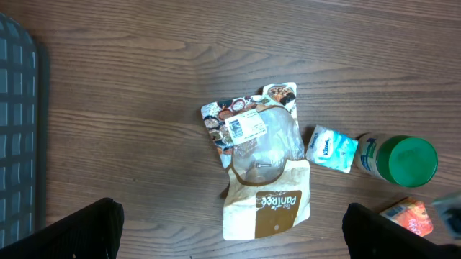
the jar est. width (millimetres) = 62
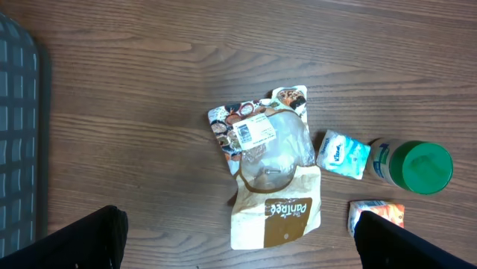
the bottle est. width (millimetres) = 62
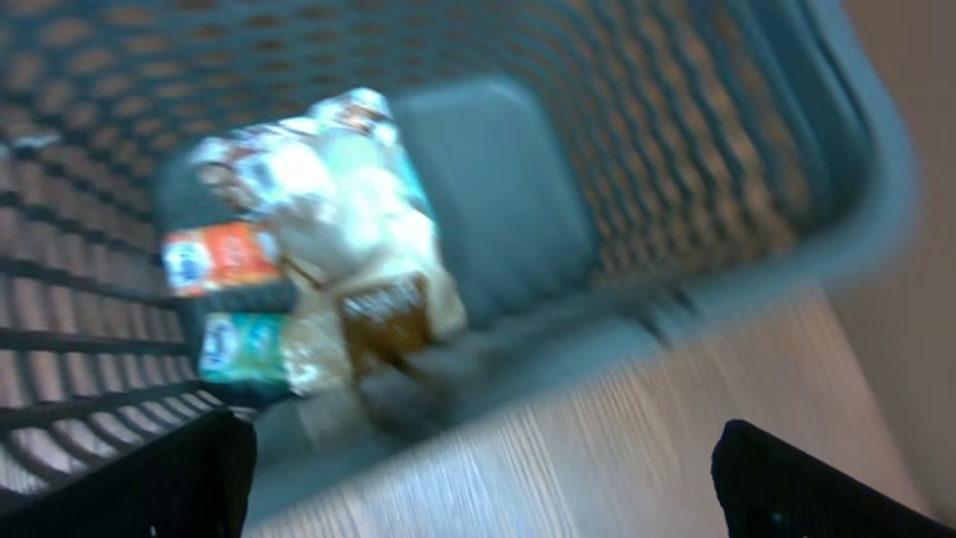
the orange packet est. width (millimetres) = 49
